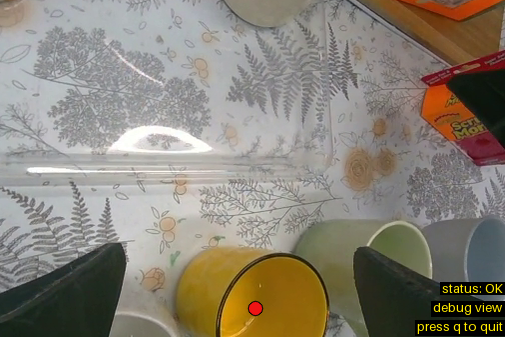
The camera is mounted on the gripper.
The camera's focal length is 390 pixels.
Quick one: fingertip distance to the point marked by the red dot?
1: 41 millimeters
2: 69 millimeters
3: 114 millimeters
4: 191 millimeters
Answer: 4
